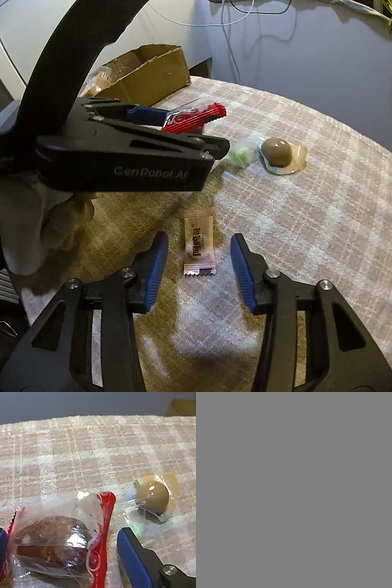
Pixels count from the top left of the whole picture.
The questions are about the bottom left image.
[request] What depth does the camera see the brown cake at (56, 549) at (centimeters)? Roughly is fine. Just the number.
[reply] 10
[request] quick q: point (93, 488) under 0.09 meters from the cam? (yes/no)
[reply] no
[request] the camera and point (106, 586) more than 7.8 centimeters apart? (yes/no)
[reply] yes
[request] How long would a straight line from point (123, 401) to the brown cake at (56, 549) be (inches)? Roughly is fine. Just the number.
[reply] 27
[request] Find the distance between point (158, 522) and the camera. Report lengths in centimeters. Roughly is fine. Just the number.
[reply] 15
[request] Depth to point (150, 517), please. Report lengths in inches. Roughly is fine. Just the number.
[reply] 6
